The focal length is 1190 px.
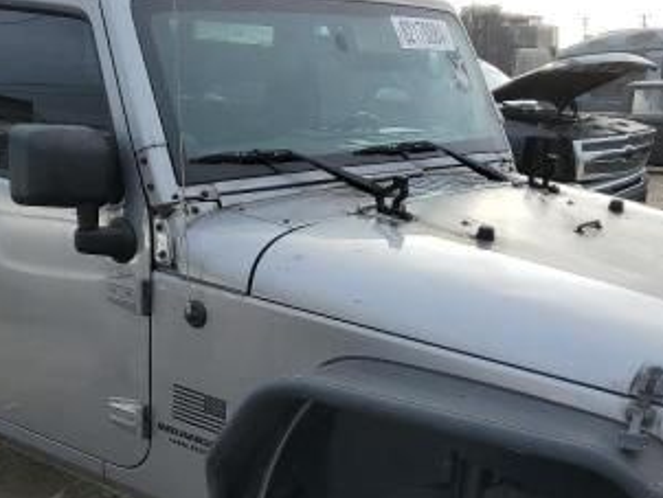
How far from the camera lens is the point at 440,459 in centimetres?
295

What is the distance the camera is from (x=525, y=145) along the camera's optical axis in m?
4.13

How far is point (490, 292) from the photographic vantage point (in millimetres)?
2721

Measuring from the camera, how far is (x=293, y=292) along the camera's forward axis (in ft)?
9.47

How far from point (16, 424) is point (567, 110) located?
6256 millimetres

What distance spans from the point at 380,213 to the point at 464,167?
78cm

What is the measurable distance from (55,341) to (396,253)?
3.74ft

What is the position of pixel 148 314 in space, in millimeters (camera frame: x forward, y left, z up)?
(3195, 494, -178)

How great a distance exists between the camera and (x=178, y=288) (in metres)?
3.12

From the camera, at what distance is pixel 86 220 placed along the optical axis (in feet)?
10.3

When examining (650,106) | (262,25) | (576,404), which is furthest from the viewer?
(650,106)

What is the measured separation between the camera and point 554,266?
292 cm

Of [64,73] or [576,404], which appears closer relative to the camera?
[576,404]

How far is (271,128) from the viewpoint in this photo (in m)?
3.48

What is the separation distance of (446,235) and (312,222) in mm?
356

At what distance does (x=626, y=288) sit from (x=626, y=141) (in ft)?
27.6

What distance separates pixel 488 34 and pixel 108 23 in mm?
25501

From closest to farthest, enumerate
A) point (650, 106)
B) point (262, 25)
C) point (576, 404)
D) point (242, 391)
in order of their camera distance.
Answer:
point (576, 404) → point (242, 391) → point (262, 25) → point (650, 106)

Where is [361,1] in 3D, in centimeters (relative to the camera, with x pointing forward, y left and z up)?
(404, -10, 82)

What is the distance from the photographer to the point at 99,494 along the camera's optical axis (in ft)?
15.6

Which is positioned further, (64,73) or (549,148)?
(549,148)

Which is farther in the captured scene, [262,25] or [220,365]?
[262,25]

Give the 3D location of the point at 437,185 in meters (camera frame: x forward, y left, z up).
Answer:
(3.79, -0.34, 0.20)
